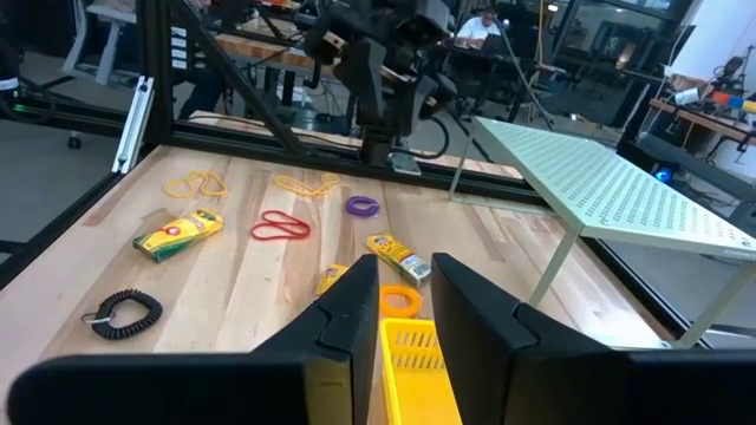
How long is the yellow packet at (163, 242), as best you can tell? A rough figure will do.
0.09 metres
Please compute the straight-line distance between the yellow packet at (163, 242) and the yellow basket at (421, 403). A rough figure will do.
0.30 metres
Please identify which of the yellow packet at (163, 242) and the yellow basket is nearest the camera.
The yellow basket
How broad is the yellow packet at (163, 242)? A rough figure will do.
0.03 metres
